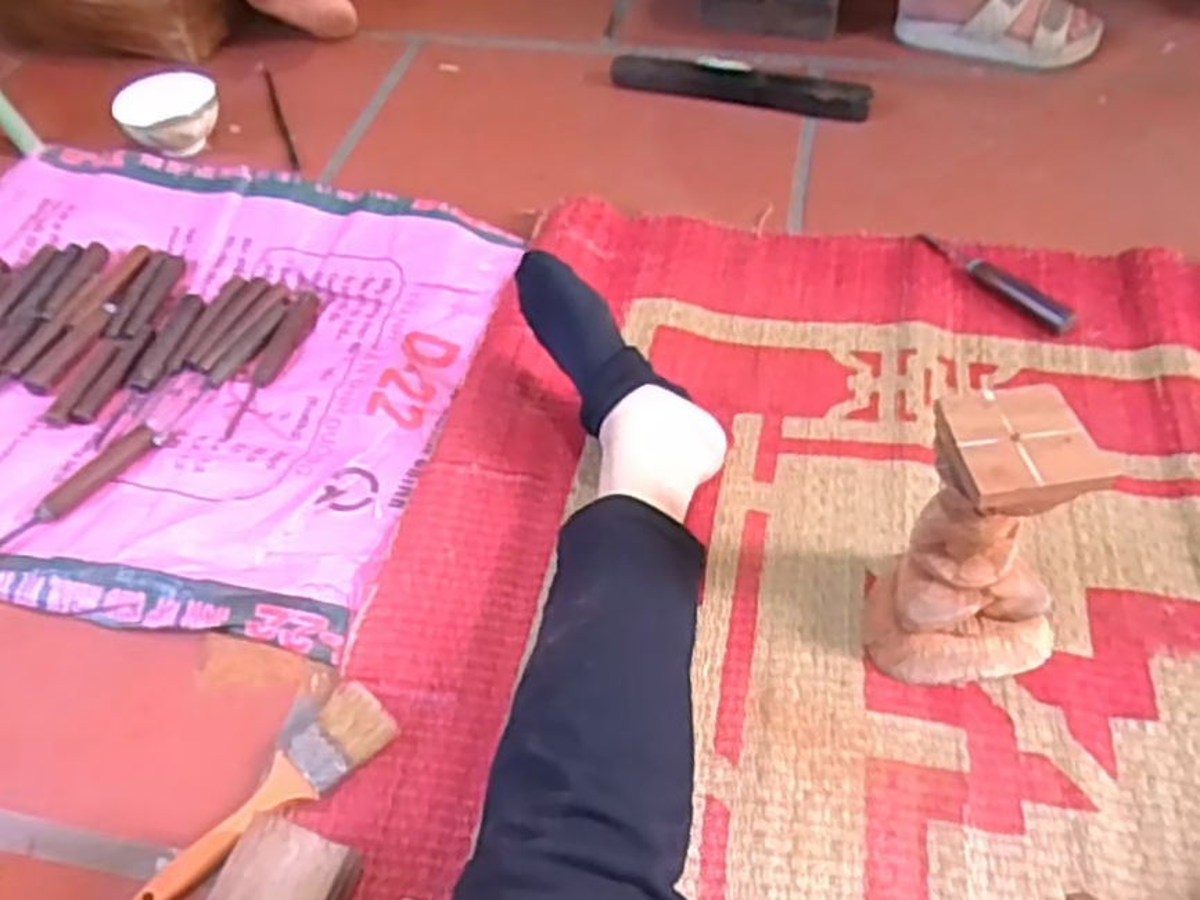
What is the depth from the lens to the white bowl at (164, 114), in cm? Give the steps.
Edge pixels: (110, 111), (219, 111)
Real size parallel to the image plane ≈ 12.0 cm
Size in the image = 219 − 110 = 109 px
Focal length ≈ 970 px
Distance = focal length × real size / size in the image = 970 × 12.0 / 109 = 106.8 cm
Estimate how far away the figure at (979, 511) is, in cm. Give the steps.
Edge pixels: (1047, 384), (937, 684)
Real size parallel to the image plane ≈ 20.2 cm
Size in the image = √((1047 − 937)² + (684 − 384)²) = 320 px
Distance = focal length × real size / size in the image = 970 × 20.2 / 320 = 61.2 cm
